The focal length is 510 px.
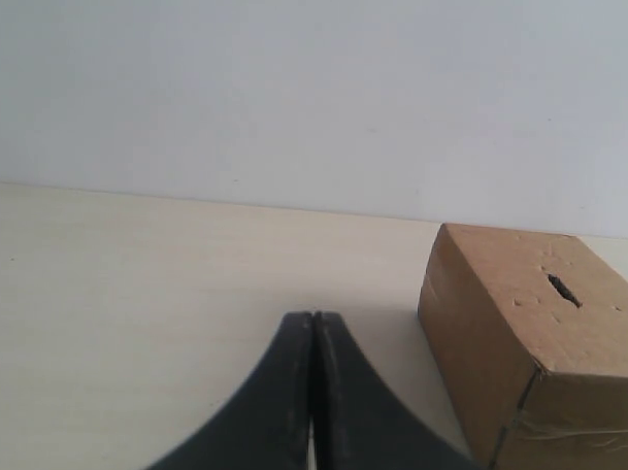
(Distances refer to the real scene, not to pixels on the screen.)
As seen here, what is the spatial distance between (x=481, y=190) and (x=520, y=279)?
0.875 ft

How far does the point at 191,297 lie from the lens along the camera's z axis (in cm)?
34.1

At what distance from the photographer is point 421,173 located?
0.488 m

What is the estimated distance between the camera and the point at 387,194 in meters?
0.497

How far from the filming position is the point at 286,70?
0.437m

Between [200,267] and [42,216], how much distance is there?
0.511 feet

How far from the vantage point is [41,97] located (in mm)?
445

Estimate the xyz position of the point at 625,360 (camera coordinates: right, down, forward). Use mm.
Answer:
(119, 48, 198)

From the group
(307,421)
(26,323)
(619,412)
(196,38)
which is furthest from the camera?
(196,38)

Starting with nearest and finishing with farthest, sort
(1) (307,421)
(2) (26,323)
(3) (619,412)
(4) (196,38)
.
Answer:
(1) (307,421)
(3) (619,412)
(2) (26,323)
(4) (196,38)

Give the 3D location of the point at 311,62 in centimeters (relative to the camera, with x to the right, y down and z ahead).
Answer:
(-0.2, -15.0, 43.4)

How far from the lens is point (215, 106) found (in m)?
0.452

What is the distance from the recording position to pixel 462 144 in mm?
473

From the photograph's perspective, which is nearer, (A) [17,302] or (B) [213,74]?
(A) [17,302]

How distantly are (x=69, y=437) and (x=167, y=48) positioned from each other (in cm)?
31.5

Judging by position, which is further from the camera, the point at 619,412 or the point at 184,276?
the point at 184,276

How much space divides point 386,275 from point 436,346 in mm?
99

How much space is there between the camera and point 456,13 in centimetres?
41.7

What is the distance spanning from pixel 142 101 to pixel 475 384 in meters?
0.360

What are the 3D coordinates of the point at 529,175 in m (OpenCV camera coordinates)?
(0.208, -0.057, 0.491)

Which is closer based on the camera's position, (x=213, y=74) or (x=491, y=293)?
(x=491, y=293)

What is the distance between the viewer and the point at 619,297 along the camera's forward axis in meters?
0.241

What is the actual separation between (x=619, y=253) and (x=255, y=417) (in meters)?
0.515
